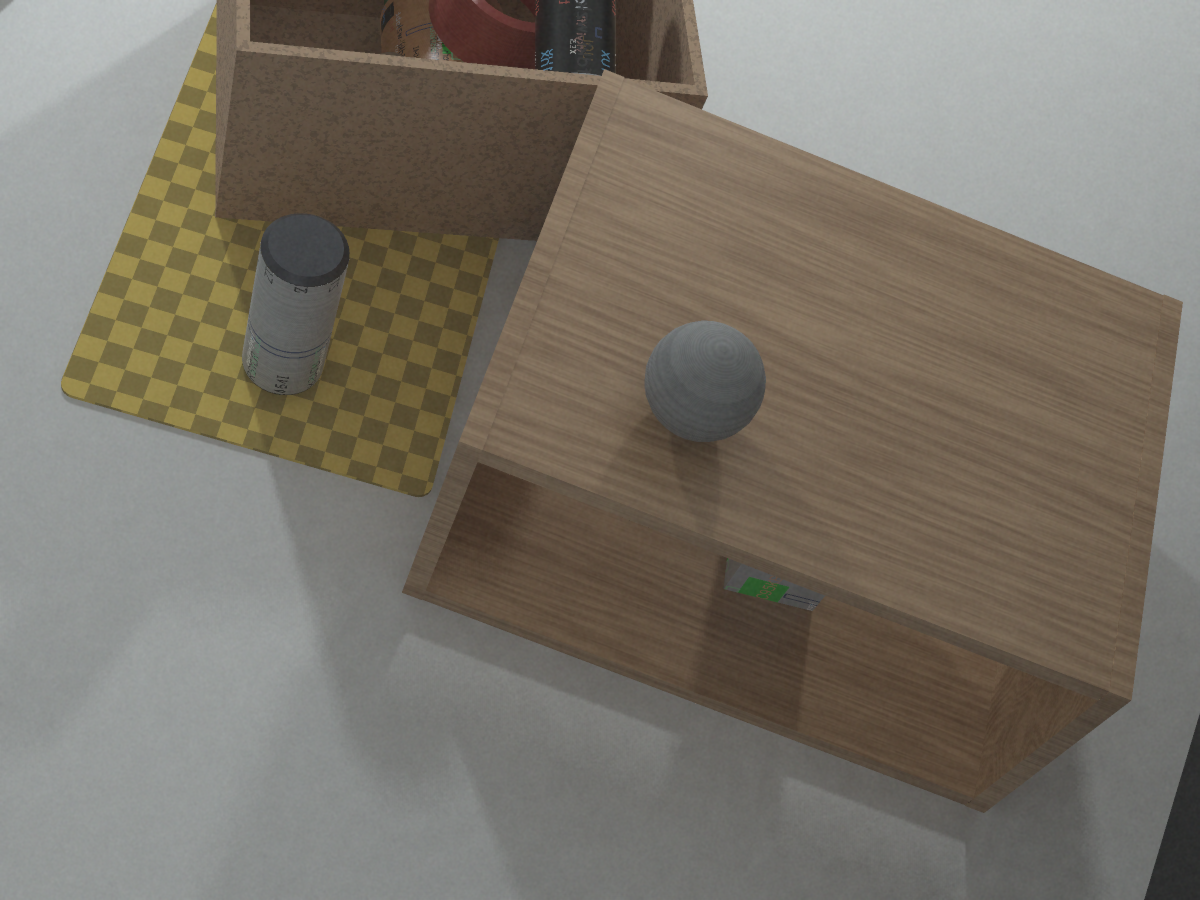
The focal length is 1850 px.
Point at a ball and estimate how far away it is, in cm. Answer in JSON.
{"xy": [705, 381], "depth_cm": 98.5}
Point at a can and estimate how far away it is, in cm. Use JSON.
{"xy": [294, 302], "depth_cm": 110.9}
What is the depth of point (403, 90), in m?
1.164
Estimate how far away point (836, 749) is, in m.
1.173
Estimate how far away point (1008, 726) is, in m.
1.163
